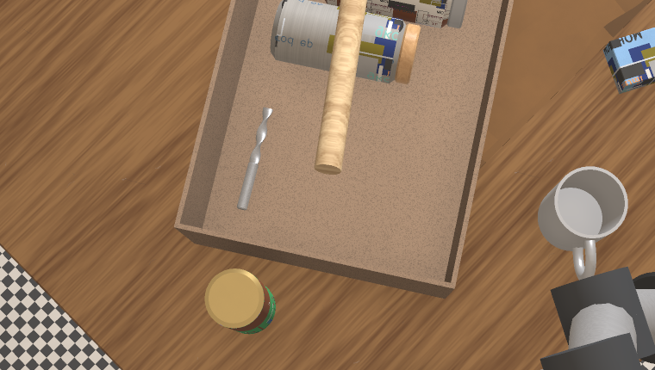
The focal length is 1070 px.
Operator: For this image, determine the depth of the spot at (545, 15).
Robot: Around 1125 millimeters.
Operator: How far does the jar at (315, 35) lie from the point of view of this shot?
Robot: The depth is 1060 millimeters.
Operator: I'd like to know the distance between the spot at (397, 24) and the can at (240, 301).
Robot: About 322 millimeters.
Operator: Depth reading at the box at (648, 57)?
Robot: It's 1082 millimeters away.
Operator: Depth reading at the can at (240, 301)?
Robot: Looks like 950 millimeters.
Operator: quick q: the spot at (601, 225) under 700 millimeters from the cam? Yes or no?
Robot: no
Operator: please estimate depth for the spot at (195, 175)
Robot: Approximately 1001 millimeters.
